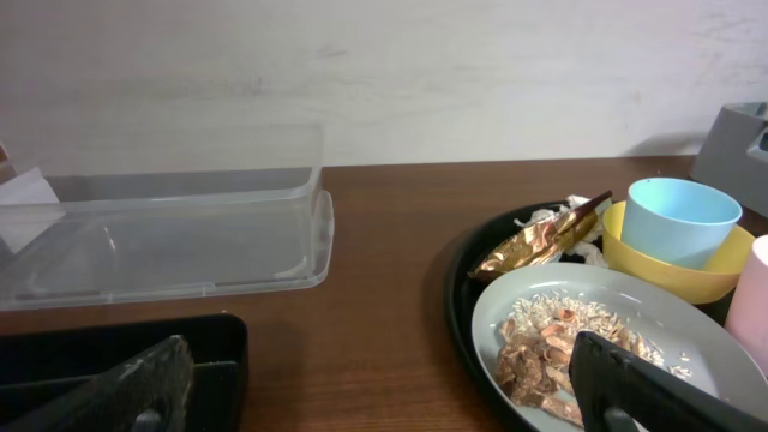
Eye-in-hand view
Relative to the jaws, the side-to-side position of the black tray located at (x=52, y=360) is 24.3 centimetres left.
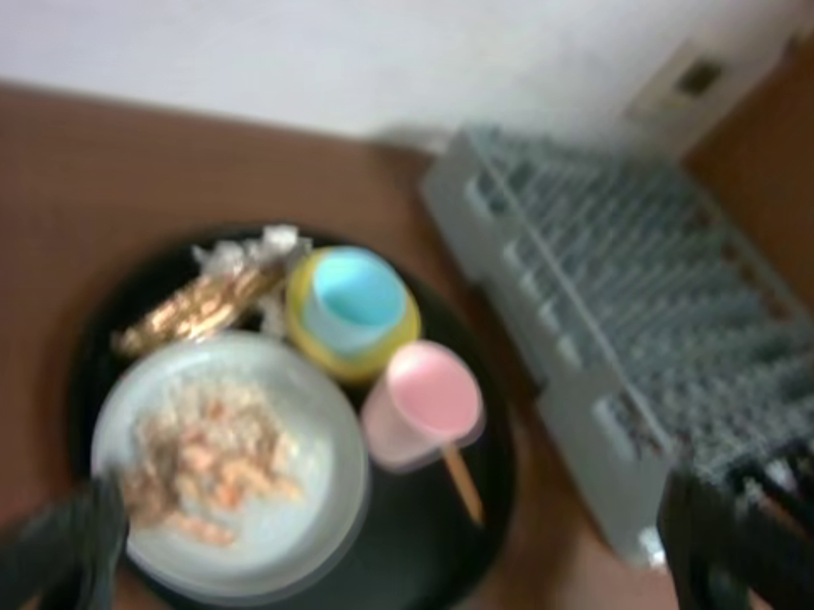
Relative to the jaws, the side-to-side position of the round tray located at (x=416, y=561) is 1.5 centimetres right.
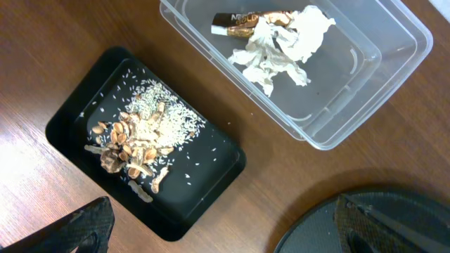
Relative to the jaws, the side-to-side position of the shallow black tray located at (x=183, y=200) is 7.1 centimetres left.
